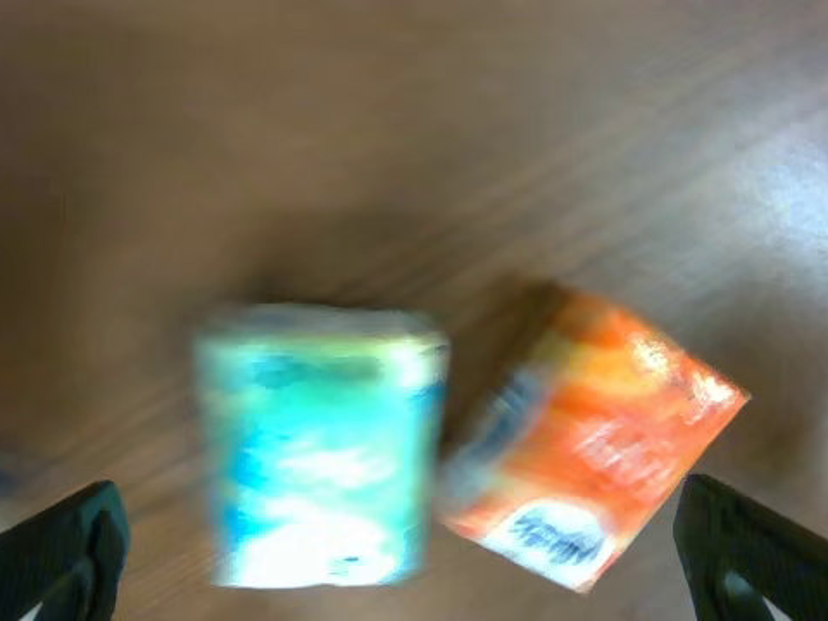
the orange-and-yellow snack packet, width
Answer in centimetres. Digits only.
5.5
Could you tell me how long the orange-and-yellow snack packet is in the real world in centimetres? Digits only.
7.7
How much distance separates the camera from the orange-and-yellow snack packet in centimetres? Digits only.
15.0
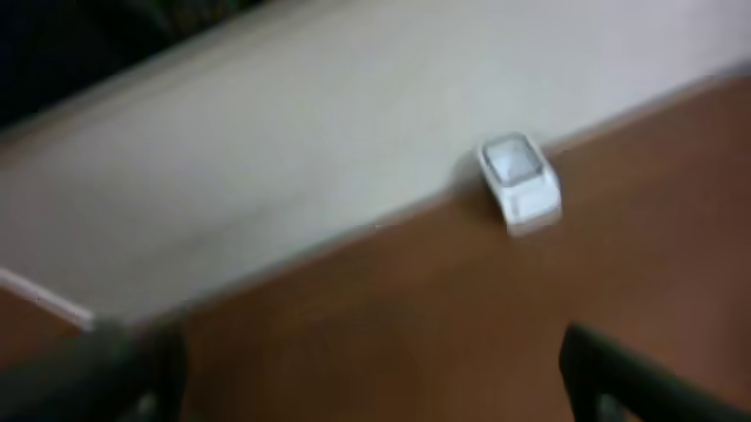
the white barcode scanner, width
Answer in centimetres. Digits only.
9.2
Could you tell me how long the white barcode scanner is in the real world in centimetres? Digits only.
15.7
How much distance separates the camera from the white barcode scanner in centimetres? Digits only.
59.4
